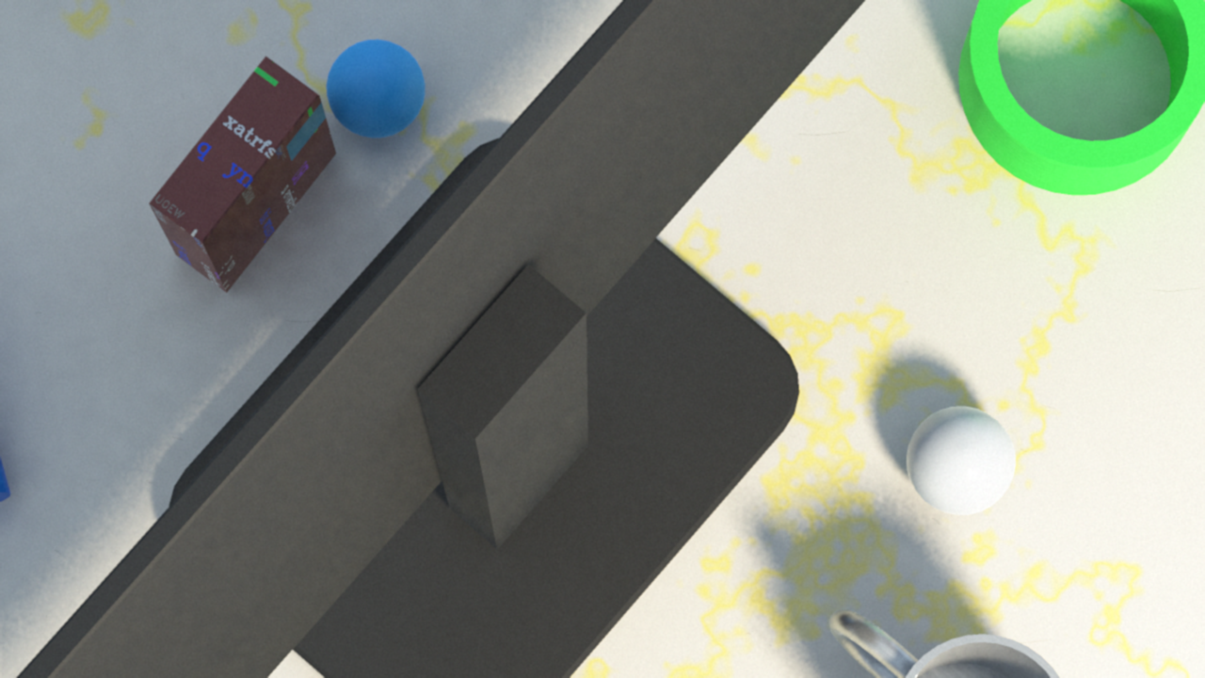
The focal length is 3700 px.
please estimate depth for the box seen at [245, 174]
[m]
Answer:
Roughly 1.4 m.
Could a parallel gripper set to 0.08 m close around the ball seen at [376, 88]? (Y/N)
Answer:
Y.
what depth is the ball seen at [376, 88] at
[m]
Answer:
Roughly 1.5 m.
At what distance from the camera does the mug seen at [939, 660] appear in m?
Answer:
Roughly 1.4 m.
